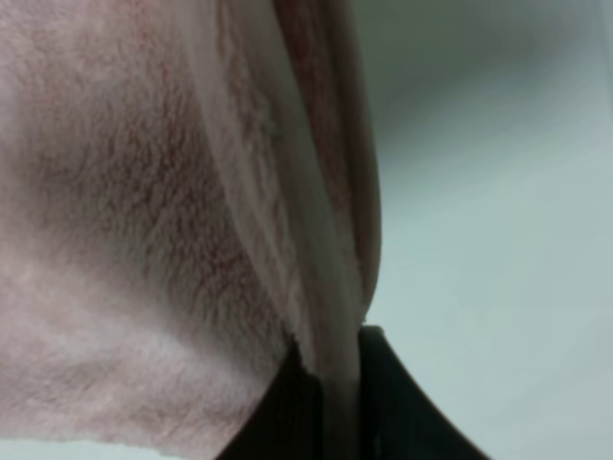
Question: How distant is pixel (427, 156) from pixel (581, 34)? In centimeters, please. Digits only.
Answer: 5.9

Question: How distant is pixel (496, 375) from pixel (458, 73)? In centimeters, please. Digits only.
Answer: 10.6

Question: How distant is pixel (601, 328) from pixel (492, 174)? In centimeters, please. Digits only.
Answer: 6.9

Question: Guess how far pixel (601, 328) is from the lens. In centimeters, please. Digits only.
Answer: 20.6

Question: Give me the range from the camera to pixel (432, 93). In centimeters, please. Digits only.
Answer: 18.3

